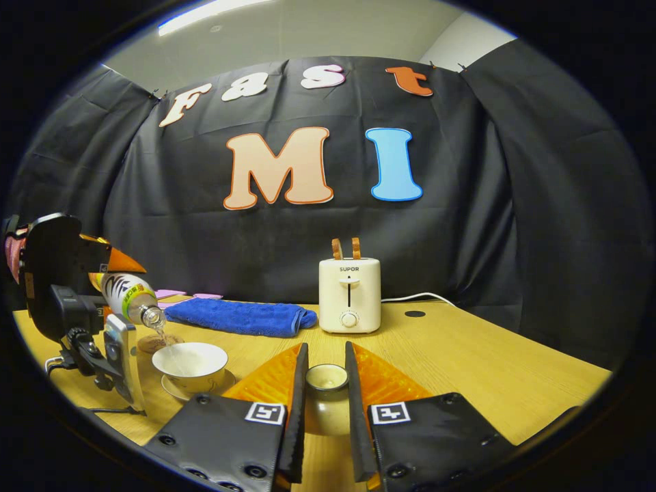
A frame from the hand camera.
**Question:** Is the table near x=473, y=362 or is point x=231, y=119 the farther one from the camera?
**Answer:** point x=231, y=119

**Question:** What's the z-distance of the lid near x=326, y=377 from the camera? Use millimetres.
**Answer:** 107

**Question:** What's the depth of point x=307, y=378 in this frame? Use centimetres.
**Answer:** 10.3

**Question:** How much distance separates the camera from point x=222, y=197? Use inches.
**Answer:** 28.8

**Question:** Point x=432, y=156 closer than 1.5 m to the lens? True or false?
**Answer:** True

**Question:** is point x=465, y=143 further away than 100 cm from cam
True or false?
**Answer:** False

